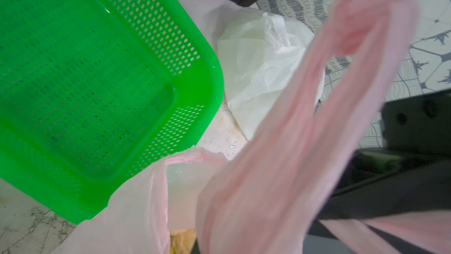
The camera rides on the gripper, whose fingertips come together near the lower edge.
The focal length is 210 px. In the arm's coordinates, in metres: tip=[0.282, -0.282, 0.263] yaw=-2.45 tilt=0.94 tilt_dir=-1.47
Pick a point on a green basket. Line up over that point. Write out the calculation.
Green basket: at (75, 77)
Spot straight below the gripper: (109, 206)
Error right in the image ≈ -0.063 m
Error up in the image ≈ 0.159 m
Image right, in the arm's axes = (cos(yaw), sin(yaw)) = (cos(-2.45), sin(-2.45)) = (-0.770, -0.638)
Image up, in the arm's axes = (-sin(yaw), cos(yaw)) = (0.638, -0.770)
Move = error right × image right + error up × image up = -0.063 × (-0.770, -0.638) + 0.159 × (0.638, -0.770) = (0.150, -0.082) m
New position = tip + move = (0.282, -0.282) + (0.150, -0.082) = (0.432, -0.364) m
Length of the move = √(0.150² + (-0.082)²) = 0.171 m
Lined up before the move (within 0.02 m)? 0.171 ≥ 0.02, so no
